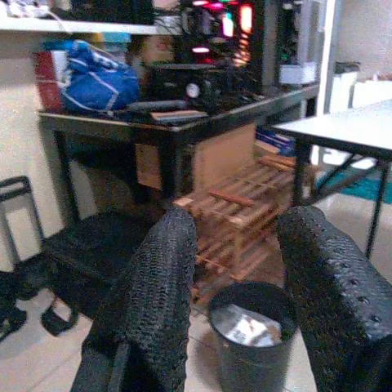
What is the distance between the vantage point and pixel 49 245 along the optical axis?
112.6cm

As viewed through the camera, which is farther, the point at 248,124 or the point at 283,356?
the point at 248,124

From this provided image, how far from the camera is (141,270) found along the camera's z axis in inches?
2.70

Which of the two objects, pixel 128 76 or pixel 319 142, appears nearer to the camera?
pixel 319 142

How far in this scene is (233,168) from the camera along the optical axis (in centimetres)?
120.5

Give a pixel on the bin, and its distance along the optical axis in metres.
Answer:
(255, 347), 0.772 metres

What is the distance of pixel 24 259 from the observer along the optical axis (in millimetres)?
1266

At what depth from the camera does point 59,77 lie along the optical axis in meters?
1.136

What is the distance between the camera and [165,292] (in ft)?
0.215

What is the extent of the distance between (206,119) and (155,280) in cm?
98.5

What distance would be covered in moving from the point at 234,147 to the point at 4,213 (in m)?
0.841

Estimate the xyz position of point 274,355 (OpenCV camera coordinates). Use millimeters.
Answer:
(187, 381, 781)

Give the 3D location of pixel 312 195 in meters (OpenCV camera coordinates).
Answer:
(0.326, -0.002, 0.908)

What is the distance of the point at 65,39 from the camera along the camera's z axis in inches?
46.86

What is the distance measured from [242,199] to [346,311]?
894mm

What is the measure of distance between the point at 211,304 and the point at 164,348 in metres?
0.867

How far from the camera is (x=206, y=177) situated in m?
1.079
